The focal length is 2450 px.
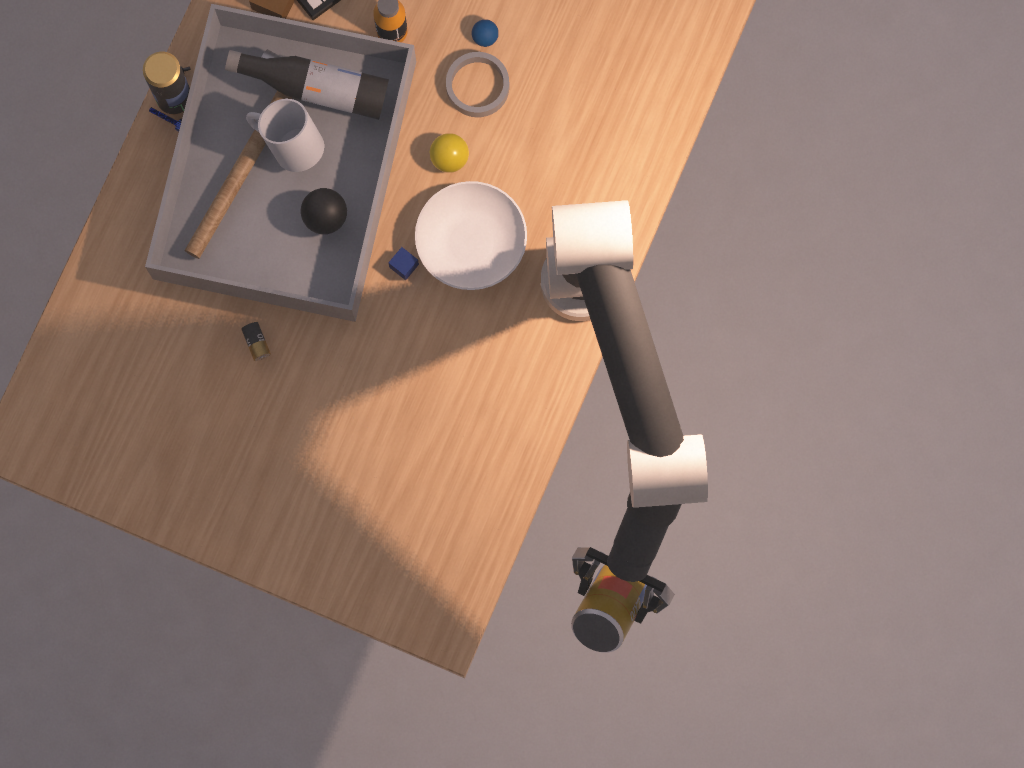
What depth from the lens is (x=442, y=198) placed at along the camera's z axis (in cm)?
352.8

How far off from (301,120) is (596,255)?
0.695 meters

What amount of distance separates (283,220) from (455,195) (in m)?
0.252

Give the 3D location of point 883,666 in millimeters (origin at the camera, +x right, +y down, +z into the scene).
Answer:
(653, 496, 4309)

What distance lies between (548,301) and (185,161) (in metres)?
0.569

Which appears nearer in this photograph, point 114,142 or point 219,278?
point 219,278

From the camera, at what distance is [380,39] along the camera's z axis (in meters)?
3.528

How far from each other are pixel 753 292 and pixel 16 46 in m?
1.435

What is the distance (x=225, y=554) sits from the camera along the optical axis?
3.459 meters

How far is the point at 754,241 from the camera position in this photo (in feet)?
14.636

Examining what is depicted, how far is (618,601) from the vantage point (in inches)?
128.34

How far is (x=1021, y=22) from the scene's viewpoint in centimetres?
454.0

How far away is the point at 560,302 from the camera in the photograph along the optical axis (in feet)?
11.455

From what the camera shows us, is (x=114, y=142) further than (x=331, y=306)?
Yes

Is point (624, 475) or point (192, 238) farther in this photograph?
point (624, 475)

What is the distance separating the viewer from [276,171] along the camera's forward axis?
3.565m

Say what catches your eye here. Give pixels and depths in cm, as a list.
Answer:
- mug [289,134]: 355.6 cm

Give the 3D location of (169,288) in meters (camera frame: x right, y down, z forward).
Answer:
(-0.494, -0.138, 3.535)
